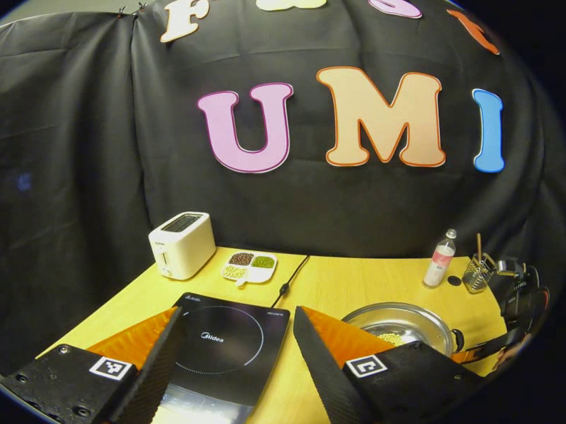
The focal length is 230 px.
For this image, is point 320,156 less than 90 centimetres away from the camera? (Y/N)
Y
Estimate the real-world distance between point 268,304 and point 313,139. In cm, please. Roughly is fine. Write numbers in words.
forty-eight centimetres
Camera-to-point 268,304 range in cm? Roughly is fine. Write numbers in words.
fifty-one centimetres
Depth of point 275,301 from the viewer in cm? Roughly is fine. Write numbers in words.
fifty-one centimetres
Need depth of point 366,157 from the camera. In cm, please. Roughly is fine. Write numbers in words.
fifty-four centimetres
